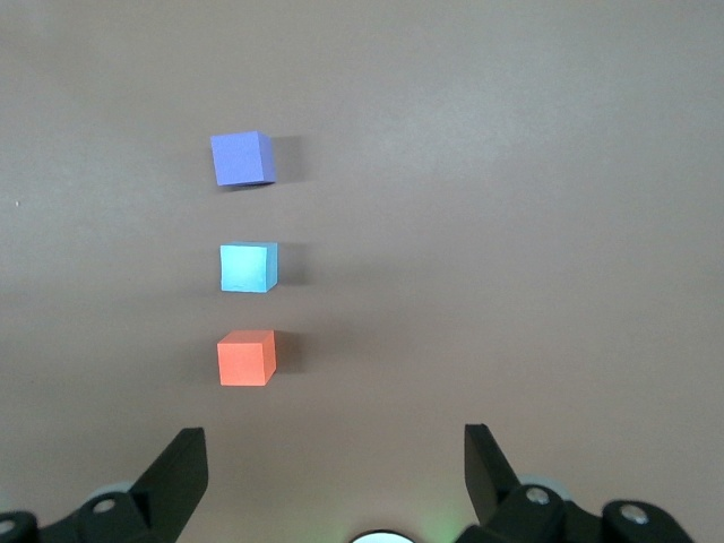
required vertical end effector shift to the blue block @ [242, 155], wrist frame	0.160m up
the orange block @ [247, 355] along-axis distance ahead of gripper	0.415m
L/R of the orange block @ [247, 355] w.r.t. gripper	left
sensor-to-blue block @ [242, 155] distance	0.538m
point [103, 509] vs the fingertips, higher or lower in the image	lower
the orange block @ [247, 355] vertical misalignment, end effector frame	0.099m down
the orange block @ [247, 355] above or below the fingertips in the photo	above
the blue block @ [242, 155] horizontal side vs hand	left
